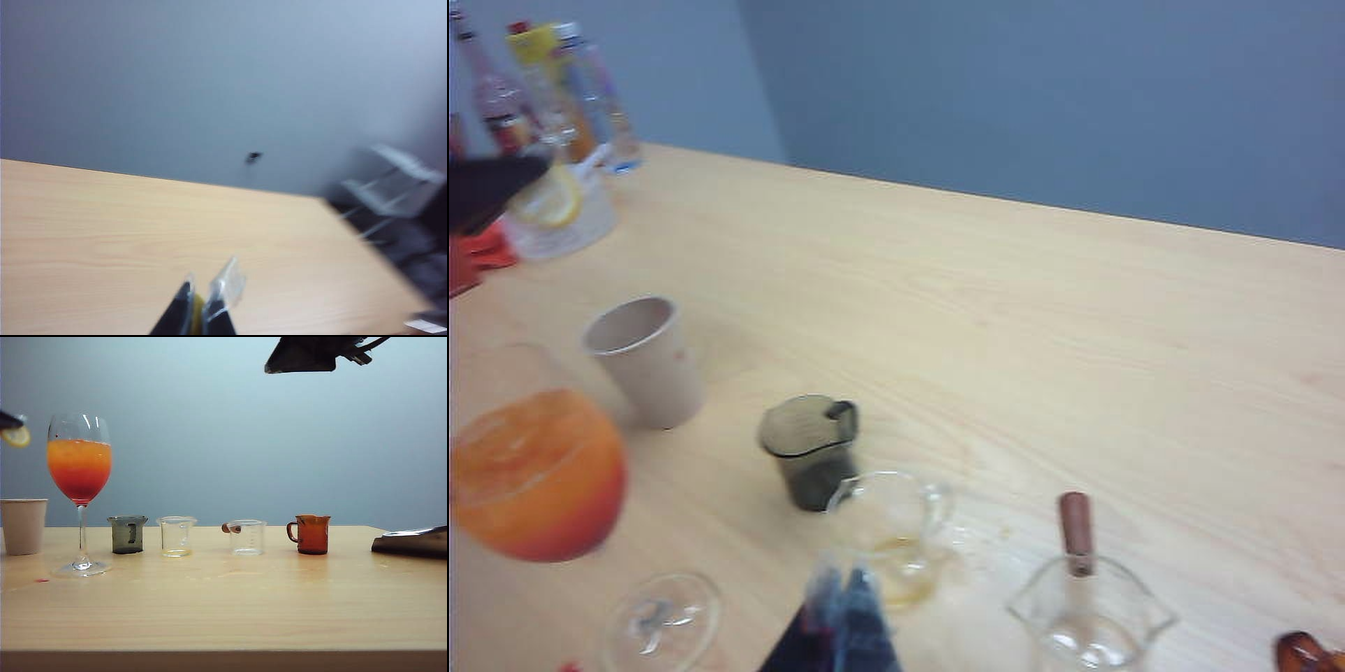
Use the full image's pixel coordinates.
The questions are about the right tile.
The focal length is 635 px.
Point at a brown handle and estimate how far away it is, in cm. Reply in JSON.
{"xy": [1076, 528], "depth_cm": 34.9}
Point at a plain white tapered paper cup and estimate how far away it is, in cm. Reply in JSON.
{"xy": [646, 358], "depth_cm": 49.3}
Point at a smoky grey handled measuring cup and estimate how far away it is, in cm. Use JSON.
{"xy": [810, 445], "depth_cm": 44.3}
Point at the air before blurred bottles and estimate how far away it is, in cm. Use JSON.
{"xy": [547, 77], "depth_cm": 99.8}
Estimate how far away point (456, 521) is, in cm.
27.6
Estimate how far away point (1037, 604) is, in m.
0.366
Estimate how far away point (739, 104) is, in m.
2.415
